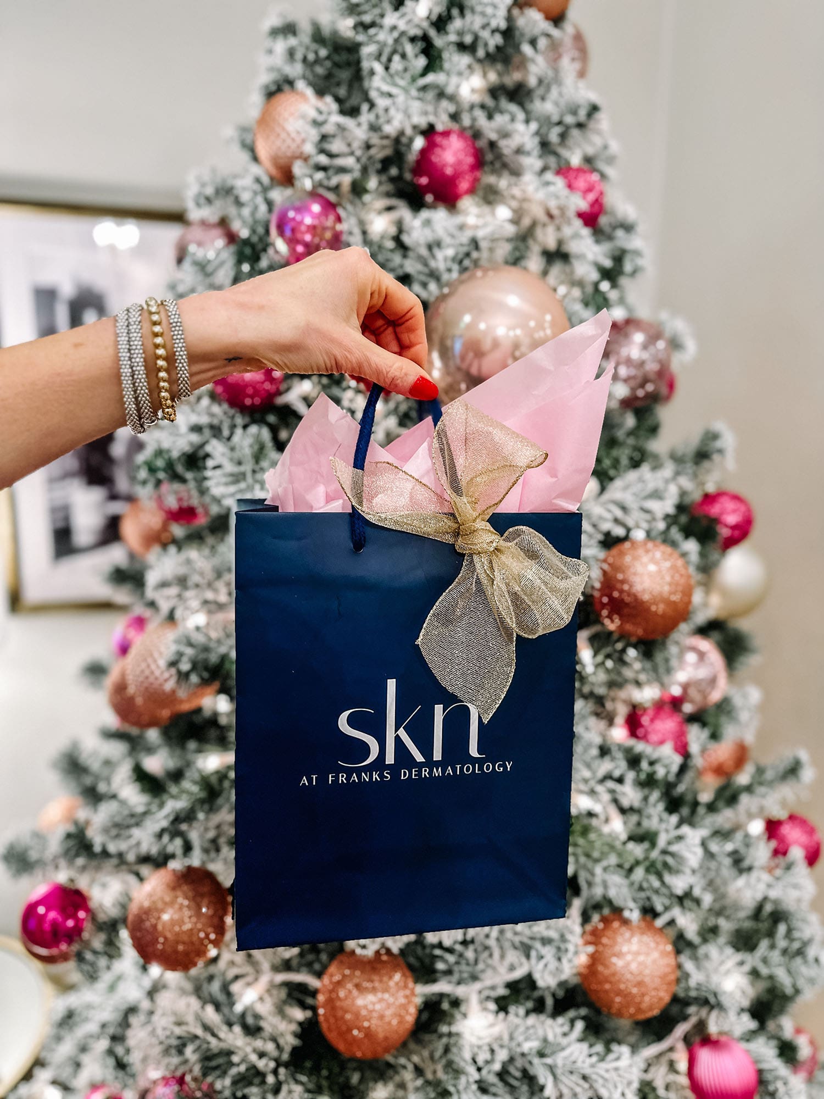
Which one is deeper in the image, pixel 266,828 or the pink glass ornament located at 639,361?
The farther one is the pink glass ornament located at 639,361.

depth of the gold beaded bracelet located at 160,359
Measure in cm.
Roughly 51.8 cm from the viewpoint.

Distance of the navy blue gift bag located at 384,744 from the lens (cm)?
50.1 cm or so.

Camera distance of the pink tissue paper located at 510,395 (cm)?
Maybe 53.6 cm.

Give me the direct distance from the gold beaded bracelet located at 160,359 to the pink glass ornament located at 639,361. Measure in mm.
Around 468 mm.

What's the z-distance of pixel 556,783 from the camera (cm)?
Close to 53.1 cm.

